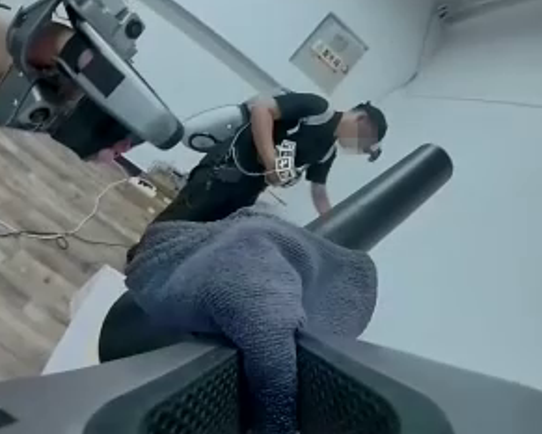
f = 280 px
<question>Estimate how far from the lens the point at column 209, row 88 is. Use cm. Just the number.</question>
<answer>228</answer>
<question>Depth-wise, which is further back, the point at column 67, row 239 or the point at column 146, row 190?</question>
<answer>point at column 146, row 190</answer>
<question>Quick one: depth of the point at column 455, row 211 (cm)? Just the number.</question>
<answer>123</answer>
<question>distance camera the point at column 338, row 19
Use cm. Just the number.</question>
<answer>203</answer>
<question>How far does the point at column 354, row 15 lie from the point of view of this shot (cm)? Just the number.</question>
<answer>202</answer>
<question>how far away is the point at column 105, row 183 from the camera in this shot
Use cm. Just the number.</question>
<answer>213</answer>
